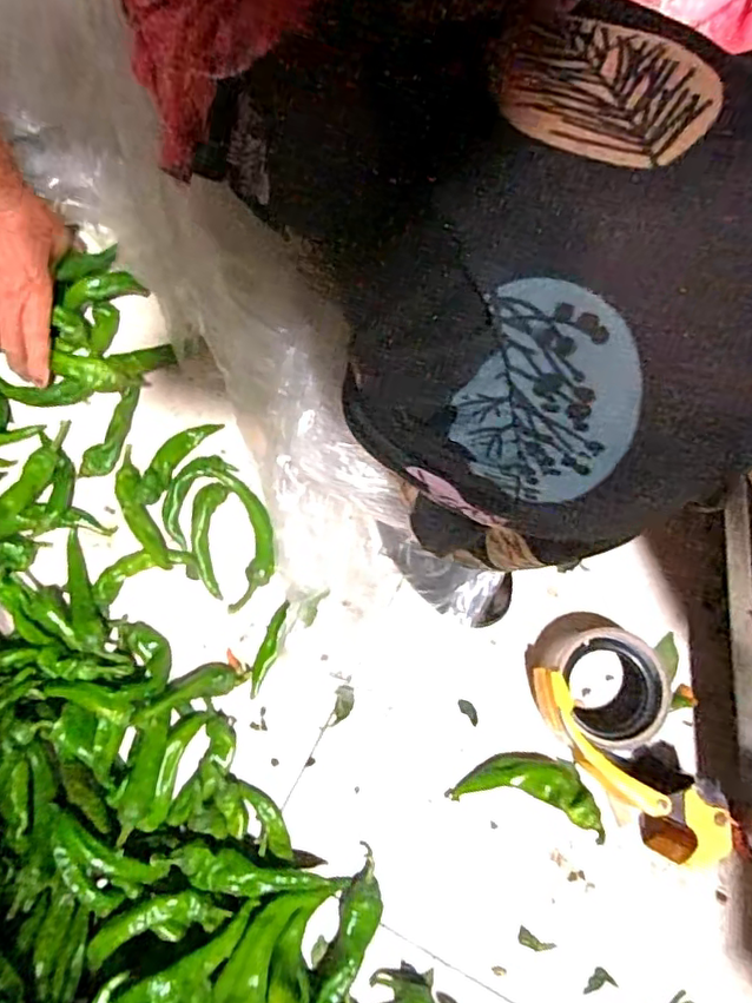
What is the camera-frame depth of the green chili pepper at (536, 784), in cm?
51.3
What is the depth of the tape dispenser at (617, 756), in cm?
50.2
